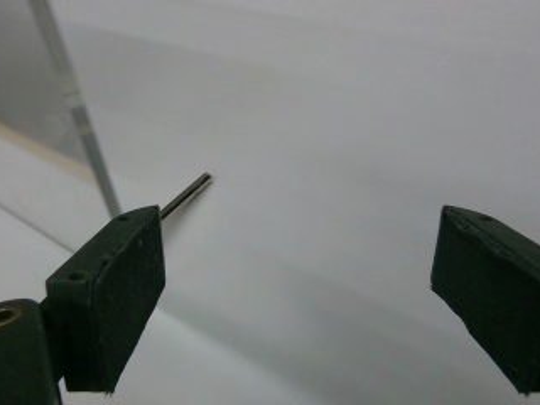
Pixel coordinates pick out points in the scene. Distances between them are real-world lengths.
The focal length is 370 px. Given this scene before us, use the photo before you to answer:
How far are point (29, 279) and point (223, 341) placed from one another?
101 mm

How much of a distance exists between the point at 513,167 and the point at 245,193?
13.6 cm

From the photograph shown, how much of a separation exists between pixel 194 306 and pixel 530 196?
0.545 ft

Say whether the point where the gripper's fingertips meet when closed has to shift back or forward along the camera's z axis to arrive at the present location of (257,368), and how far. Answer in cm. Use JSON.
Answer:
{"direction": "forward", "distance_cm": 3.1}

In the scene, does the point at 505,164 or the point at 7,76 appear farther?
the point at 7,76

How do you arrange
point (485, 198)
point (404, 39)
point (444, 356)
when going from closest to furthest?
point (444, 356), point (485, 198), point (404, 39)

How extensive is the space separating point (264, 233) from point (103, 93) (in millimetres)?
167

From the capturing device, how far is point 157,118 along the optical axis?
0.762 feet

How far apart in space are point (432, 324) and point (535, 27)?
22.8 cm

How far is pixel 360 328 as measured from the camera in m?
0.15

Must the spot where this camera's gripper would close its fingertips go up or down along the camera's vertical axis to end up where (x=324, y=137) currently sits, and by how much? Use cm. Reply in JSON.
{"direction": "up", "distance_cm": 4.3}

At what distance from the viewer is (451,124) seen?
20.4cm

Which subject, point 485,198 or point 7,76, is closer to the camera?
point 485,198

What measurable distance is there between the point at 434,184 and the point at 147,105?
0.18 metres

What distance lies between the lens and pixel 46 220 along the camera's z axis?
0.19 m

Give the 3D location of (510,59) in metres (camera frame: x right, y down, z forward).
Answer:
(0.152, -0.090, 0.231)

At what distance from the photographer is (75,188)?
20.5cm

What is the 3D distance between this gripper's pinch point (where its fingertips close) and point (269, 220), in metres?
0.07

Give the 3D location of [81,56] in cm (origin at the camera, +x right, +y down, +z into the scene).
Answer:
(-15.0, -11.6, 28.9)

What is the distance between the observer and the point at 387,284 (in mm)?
157

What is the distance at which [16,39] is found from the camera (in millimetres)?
318

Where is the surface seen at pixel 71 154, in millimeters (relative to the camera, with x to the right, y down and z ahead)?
(-121, -30, 223)

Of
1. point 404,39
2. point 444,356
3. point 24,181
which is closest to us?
point 444,356

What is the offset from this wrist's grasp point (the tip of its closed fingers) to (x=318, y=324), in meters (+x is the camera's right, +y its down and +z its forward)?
(0.012, 0.044, 0.038)

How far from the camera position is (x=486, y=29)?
0.831 feet

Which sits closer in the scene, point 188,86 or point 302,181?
point 302,181

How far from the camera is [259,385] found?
0.460ft
